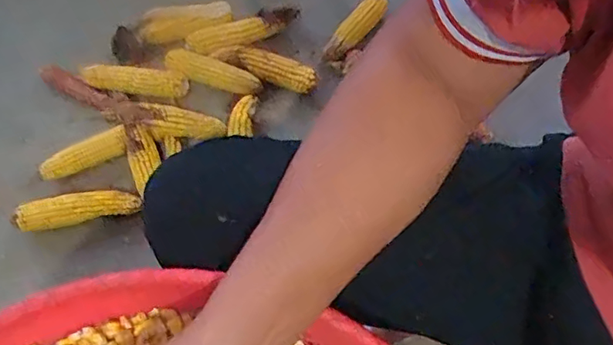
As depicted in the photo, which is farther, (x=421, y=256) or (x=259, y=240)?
(x=421, y=256)

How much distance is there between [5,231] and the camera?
3.187 ft

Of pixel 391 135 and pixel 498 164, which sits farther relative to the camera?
pixel 498 164

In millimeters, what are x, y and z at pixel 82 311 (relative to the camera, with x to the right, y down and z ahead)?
(-160, 99, 381)

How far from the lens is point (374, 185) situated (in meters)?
0.323

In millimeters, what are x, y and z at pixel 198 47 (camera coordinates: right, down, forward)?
(-199, -232, 987)

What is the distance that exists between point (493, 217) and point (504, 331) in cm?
8.8

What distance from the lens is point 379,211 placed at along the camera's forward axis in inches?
12.91

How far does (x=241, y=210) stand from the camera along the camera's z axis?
0.395 metres

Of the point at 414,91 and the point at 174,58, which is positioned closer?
the point at 414,91

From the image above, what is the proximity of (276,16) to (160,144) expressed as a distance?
1.114 ft

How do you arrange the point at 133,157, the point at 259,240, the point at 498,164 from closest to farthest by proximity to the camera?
the point at 259,240
the point at 498,164
the point at 133,157

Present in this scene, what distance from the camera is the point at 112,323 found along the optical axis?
391 millimetres

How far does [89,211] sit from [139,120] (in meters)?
0.165

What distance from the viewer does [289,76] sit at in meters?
0.953

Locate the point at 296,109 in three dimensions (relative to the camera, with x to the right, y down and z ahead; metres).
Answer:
(-0.019, -0.118, 1.007)

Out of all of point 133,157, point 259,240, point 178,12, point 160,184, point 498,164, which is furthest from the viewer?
point 178,12

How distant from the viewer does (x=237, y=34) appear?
1.013 metres

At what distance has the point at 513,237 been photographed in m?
0.422

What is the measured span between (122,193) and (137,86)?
20.2cm

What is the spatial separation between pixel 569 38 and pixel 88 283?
334 mm

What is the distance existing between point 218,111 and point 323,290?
74.0 centimetres

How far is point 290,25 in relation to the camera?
40.59 inches
